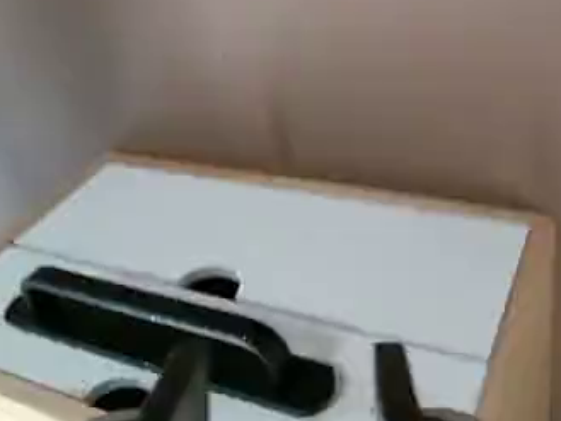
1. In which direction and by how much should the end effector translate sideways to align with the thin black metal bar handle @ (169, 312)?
left by 7.5cm
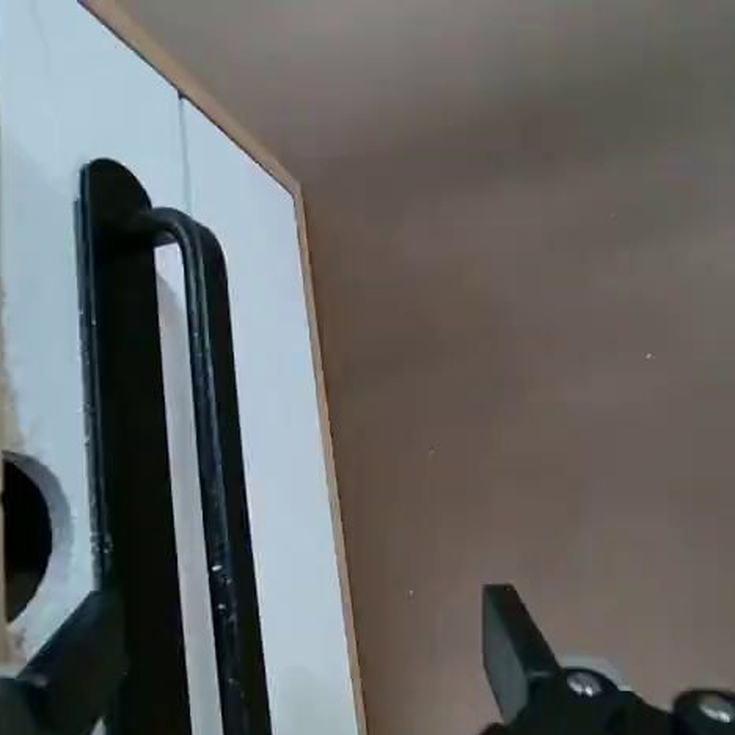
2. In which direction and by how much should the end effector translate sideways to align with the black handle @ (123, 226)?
left by 5.7cm
